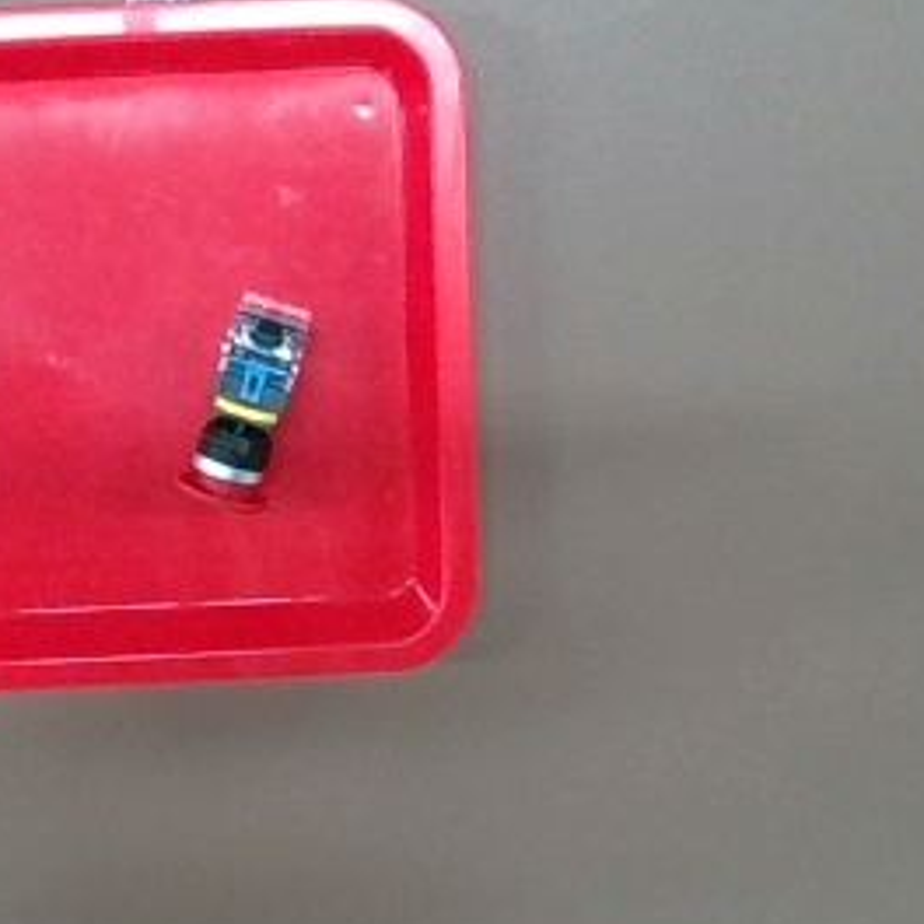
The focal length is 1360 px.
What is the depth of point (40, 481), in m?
0.563
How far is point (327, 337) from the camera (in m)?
0.552
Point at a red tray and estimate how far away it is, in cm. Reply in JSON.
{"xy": [61, 183], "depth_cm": 53.2}
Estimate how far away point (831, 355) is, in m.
0.560
